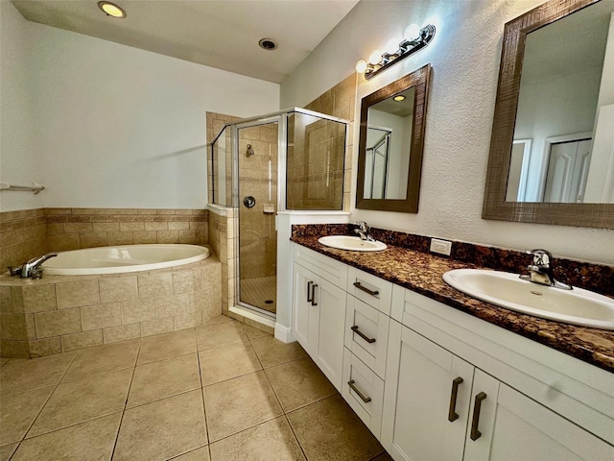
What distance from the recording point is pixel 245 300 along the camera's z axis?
2357 millimetres

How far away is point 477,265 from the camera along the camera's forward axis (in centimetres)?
110

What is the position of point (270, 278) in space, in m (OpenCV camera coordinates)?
(-0.40, 0.51, 2.55)

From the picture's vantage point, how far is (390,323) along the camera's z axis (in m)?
0.93

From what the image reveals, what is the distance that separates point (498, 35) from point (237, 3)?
1850 millimetres

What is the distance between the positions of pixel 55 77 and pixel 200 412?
322 centimetres

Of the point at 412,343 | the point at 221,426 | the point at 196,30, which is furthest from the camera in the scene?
the point at 196,30

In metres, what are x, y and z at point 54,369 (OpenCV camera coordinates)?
(-1.64, 0.90, 1.54)

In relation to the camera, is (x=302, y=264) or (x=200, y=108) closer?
(x=302, y=264)

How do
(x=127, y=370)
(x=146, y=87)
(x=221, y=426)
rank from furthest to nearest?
(x=146, y=87)
(x=127, y=370)
(x=221, y=426)

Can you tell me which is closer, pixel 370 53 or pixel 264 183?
pixel 370 53

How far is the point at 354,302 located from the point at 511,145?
3.13 ft

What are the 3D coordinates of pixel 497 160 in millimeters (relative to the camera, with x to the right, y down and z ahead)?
(831, -304, 1041)

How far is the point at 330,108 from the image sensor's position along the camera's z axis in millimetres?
2158

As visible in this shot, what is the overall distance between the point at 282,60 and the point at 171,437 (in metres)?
3.23

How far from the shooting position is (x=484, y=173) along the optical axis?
3.61 feet

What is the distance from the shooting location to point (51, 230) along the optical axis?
2391 millimetres

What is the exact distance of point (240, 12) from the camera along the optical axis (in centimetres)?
196

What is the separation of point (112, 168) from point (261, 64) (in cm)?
199

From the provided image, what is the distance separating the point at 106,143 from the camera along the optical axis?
251 centimetres

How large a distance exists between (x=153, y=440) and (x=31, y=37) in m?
3.44

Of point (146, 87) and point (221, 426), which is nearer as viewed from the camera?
point (221, 426)

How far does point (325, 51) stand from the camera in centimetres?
222
